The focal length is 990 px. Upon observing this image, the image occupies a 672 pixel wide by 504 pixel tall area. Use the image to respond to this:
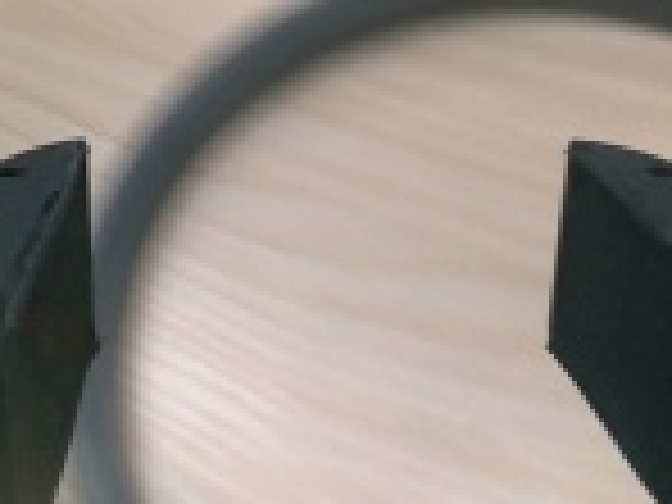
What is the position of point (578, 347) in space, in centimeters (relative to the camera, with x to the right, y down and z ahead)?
(2.4, 0.9, 10.3)

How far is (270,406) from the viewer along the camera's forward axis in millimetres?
275

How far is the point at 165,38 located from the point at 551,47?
0.445 ft

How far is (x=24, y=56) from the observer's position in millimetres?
358

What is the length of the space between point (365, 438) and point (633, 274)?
18.4 centimetres

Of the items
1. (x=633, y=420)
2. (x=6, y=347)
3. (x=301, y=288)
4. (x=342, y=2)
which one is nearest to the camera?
(x=6, y=347)

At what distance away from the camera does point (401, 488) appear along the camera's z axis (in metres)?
0.260

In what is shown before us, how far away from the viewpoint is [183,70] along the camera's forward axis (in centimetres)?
34.4

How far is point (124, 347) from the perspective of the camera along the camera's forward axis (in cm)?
28.9

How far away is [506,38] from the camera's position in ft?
1.088

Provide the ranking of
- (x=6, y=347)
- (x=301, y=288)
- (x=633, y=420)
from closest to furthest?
(x=6, y=347) < (x=633, y=420) < (x=301, y=288)

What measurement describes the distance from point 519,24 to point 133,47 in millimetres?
137

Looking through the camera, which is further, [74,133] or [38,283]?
[74,133]

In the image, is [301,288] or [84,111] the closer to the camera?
[301,288]

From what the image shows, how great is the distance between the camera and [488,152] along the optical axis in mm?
309

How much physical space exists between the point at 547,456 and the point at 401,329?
0.051 m

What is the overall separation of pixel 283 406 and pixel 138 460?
0.139 ft

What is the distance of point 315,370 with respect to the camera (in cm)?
27.9

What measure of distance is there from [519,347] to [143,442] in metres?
0.106

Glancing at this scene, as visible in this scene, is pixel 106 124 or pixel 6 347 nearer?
pixel 6 347

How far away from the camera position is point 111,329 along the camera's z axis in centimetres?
29.3

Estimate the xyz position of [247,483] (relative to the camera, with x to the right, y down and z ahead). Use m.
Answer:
(-0.024, 0.060, 0.266)

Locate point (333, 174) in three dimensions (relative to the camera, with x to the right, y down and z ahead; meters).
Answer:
(-0.001, -0.025, 0.311)
